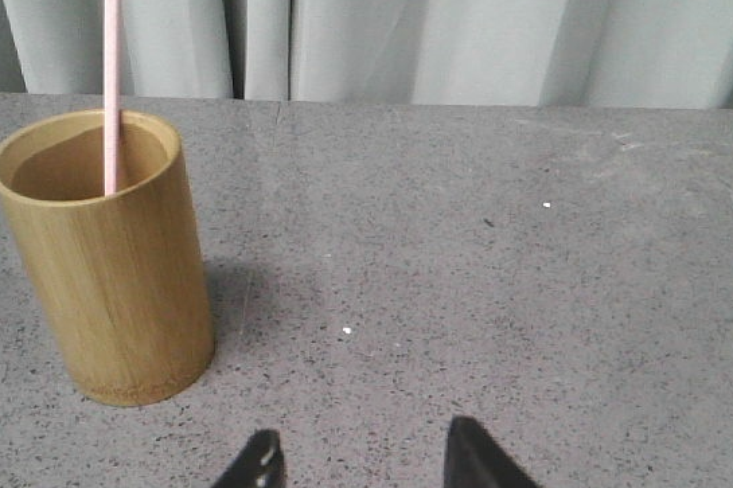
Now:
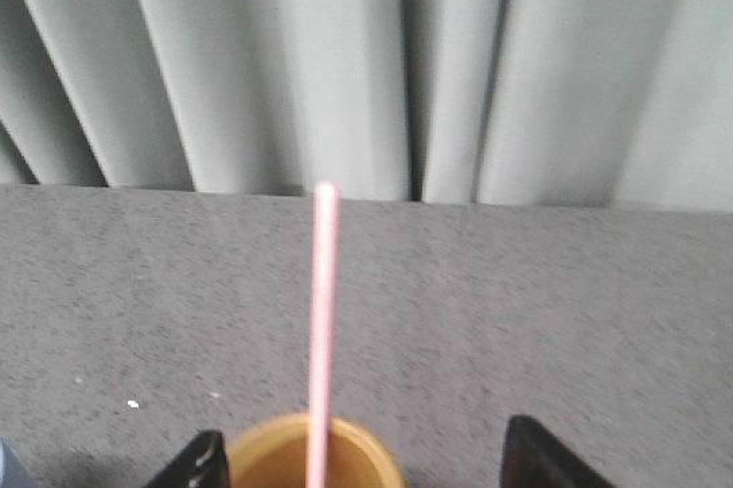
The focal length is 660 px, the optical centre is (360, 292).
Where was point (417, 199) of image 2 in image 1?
[239, 97]
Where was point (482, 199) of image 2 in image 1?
[295, 96]
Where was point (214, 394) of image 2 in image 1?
hidden
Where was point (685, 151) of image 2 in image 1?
[456, 55]
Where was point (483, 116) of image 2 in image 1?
[287, 10]
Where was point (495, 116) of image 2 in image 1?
[297, 9]
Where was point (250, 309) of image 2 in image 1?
hidden
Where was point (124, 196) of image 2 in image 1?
out of view
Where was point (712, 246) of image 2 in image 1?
[479, 124]
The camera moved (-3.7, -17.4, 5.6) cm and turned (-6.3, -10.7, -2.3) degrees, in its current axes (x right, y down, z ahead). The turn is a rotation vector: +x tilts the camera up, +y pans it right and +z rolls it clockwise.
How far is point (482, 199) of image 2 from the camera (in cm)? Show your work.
In image 1: (295, 96)
Lens distortion: small
Corrected for the turn = (295, 96) rotated by (6.3, 10.7, 2.3) degrees = (428, 14)
Disparity in y = 14 - 199 = -185 px
Pixels from centre = 14 - 292 = -278 px
Depth = (focal length * move down - pixels from centre * move ahead) / disparity = (660 * (-17.4) - (-278) * 5.6) / (-185) = (-11484 - (-1556.8)) / (-185) = -9927.2 / (-185) = 53.7 cm
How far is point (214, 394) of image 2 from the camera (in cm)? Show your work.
In image 1: hidden, so can't triangulate
Estimated depth ≈ 43.1 cm
